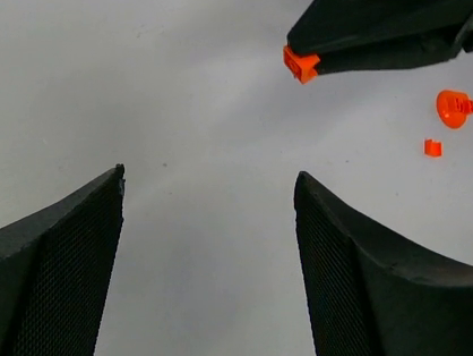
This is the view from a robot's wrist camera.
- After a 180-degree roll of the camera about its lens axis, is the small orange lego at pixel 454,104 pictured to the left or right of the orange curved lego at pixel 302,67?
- Left
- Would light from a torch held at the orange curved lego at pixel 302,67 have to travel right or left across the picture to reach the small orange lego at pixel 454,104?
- Right
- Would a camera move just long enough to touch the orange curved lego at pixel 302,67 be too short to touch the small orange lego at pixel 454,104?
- Yes
